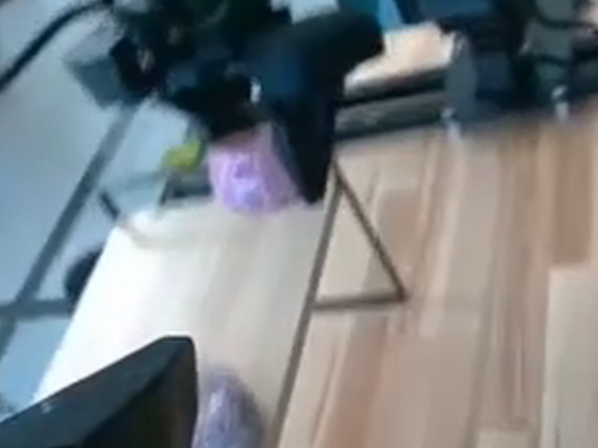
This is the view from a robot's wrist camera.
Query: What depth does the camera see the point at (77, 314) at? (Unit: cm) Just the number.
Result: 63.7
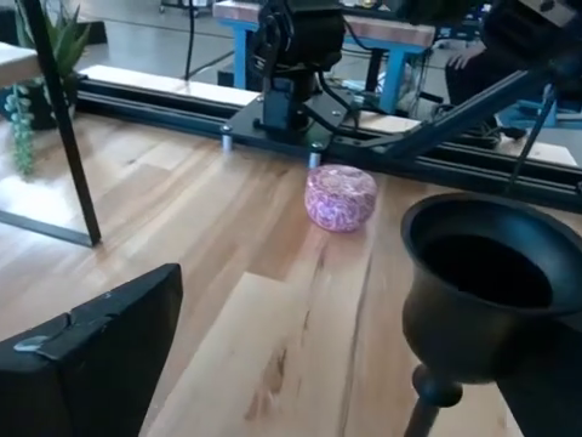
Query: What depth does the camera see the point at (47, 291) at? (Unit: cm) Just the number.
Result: 29.3
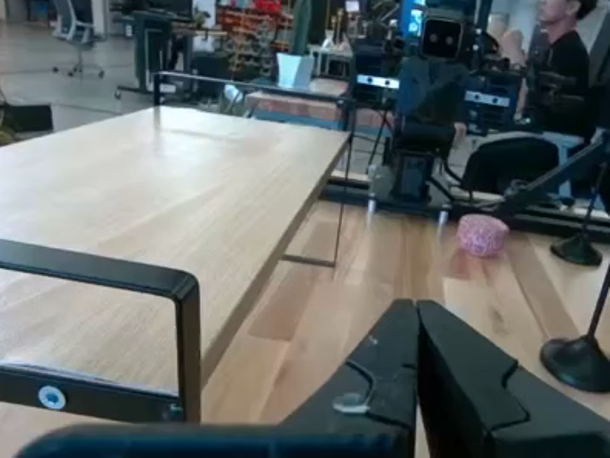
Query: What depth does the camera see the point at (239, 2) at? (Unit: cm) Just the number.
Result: 377.6
